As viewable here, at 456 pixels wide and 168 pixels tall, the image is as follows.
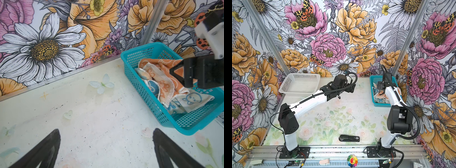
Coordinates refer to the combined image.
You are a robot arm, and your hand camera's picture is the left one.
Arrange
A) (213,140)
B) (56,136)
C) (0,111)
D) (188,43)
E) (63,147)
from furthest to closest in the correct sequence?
1. (188,43)
2. (213,140)
3. (0,111)
4. (63,147)
5. (56,136)

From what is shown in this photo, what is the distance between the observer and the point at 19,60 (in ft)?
1.069

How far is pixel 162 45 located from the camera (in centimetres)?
49.3

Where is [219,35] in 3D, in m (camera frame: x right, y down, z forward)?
(0.215, -0.091, 0.199)

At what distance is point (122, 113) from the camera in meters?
0.384

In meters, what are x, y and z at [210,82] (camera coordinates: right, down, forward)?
(0.207, -0.003, 0.211)

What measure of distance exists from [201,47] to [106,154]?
55.5 centimetres

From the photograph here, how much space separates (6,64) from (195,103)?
0.711 m

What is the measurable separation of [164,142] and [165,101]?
0.311m

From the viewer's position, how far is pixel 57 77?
0.446 meters

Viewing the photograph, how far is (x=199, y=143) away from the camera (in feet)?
1.185

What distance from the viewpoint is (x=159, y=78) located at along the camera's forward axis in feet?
1.307

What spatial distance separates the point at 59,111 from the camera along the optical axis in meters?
0.358

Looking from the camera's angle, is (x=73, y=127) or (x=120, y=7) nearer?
(x=73, y=127)

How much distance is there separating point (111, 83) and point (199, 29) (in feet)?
1.078

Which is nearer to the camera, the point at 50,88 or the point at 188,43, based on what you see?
the point at 50,88

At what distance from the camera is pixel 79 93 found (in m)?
0.409

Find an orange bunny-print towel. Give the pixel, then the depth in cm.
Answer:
[163,68], 42.6 cm
